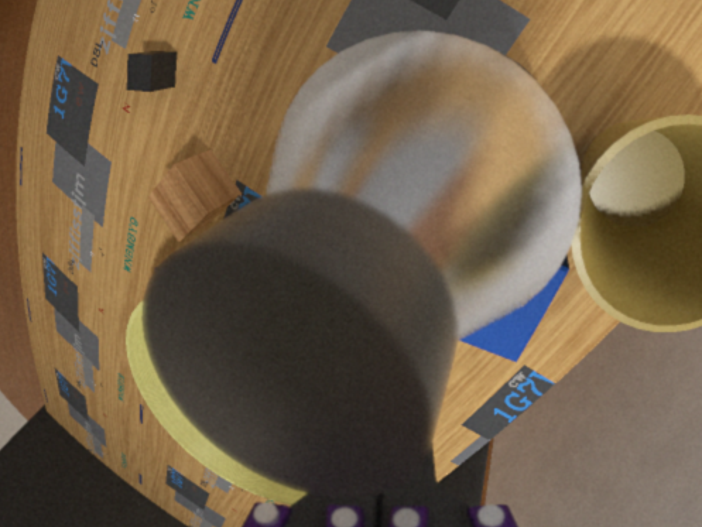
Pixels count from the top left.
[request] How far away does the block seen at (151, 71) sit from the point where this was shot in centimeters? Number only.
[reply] 22.5
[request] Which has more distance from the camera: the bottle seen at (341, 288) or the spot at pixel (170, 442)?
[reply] spot at pixel (170, 442)
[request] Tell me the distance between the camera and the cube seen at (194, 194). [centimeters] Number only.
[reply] 23.4
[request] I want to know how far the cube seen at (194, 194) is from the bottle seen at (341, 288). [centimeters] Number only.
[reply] 22.5
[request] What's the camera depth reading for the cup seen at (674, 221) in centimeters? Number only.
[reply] 16.7
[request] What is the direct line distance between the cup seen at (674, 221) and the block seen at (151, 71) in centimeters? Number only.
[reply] 29.2
